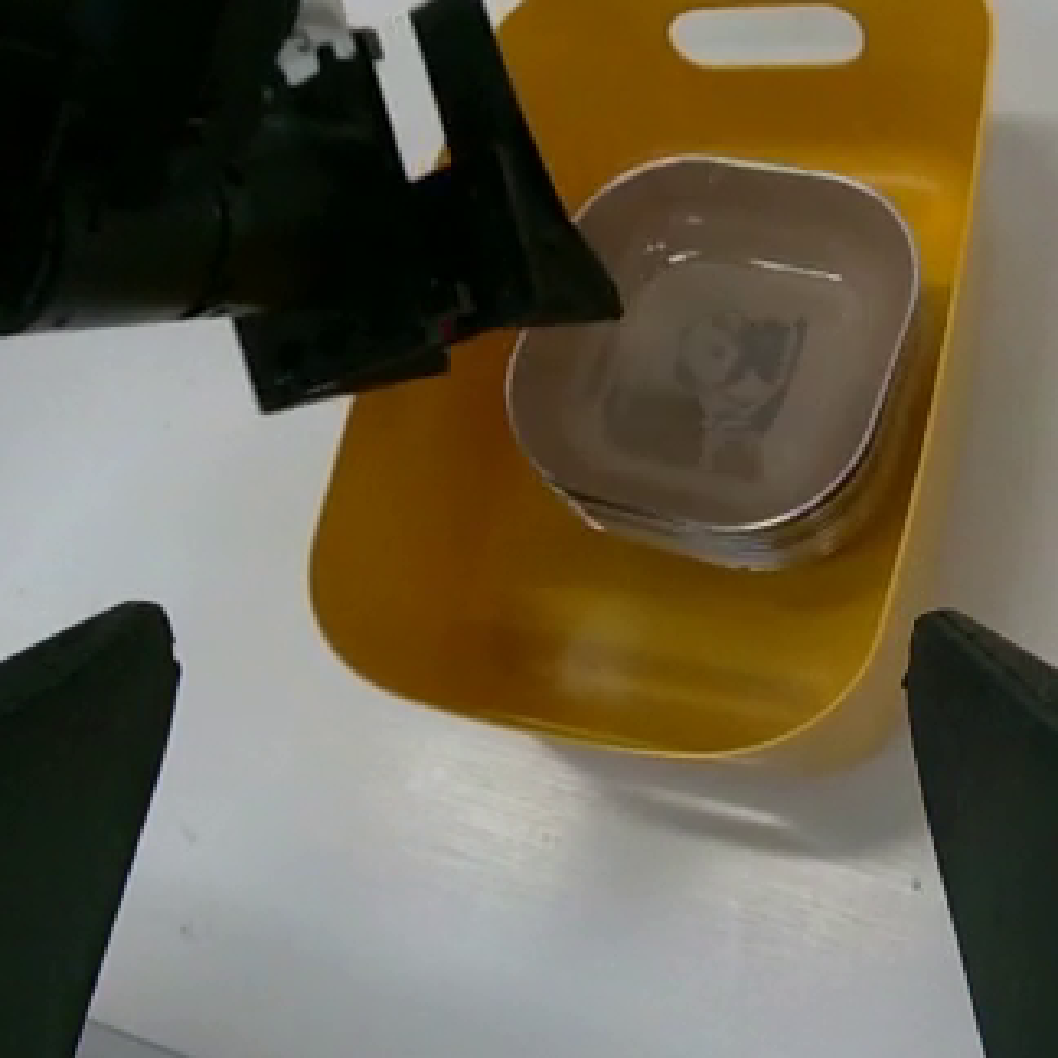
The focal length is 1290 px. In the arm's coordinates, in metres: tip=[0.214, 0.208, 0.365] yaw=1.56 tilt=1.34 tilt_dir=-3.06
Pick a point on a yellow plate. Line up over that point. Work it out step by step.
Yellow plate: pixel (465, 589)
Going straight down, the gripper lands at: (951, 939)
Error right in the image ~ -0.179 m
Error up in the image ~ 0.143 m
Image right, in the arm's axes = (cos(yaw), sin(yaw)) = (cos(1.56), sin(1.56)) = (0.011, 1.000)
Image up, in the arm's axes = (-sin(yaw), cos(yaw)) = (-1.000, 0.011)
Move = error right * image right + error up * image up = -0.179 * (0.011, 1.000) + 0.143 * (-1.000, 0.011) = (-0.145, -0.177) m
Goal = tip + move = (0.214, 0.208) + (-0.145, -0.177) = (0.069, 0.031) m
Distance to move = sqrt((-0.145)**2 + (-0.177)**2) = 0.229 m
Lined up before the move (within 0.02 m)? 0.229 >= 0.02, so no
